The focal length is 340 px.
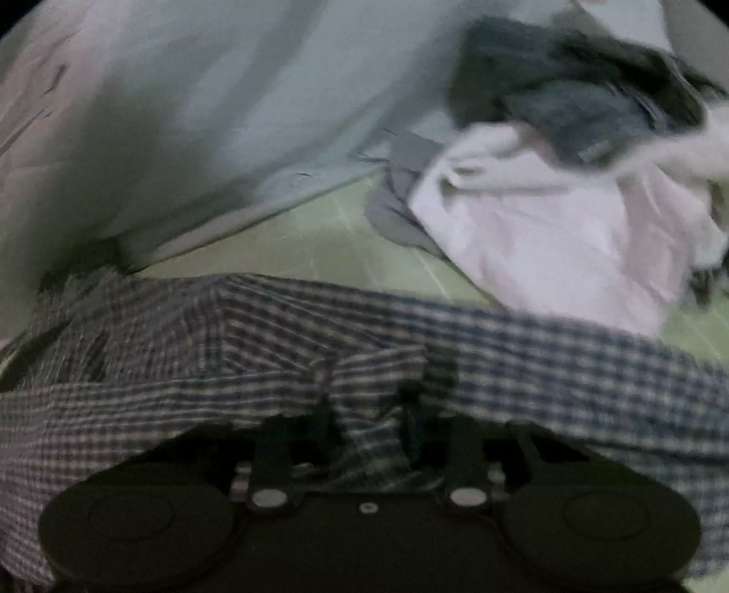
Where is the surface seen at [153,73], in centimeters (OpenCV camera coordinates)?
(-17.6, -19.2, 17.7)

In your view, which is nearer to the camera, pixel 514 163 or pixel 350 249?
pixel 514 163

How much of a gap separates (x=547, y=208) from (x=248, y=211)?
0.267 m

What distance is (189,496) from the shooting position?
0.050 metres

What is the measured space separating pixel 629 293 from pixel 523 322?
72 millimetres

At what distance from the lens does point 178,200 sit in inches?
11.13

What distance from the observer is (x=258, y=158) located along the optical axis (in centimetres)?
28.5

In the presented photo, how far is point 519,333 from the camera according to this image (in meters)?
0.157

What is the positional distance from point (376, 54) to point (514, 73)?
12.4cm

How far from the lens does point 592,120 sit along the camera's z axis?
0.140m

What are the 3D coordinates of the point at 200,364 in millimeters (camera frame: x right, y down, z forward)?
(-109, 33, 194)

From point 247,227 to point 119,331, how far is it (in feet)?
0.519

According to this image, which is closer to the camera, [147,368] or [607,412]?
[607,412]

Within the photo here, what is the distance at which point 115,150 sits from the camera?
21.1cm

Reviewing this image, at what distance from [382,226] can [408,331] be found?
11.4 cm

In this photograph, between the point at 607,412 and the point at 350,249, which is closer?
the point at 607,412

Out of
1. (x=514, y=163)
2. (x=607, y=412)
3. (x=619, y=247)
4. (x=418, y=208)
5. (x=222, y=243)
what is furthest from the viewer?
(x=222, y=243)

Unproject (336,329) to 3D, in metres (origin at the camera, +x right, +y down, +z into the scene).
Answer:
(-0.020, 0.009, 0.188)

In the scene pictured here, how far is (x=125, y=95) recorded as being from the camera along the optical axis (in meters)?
0.178

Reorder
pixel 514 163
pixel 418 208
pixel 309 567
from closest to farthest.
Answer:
pixel 309 567 → pixel 514 163 → pixel 418 208

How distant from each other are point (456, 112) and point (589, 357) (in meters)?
0.304

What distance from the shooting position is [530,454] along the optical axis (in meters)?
0.067

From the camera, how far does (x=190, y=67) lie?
0.622 ft
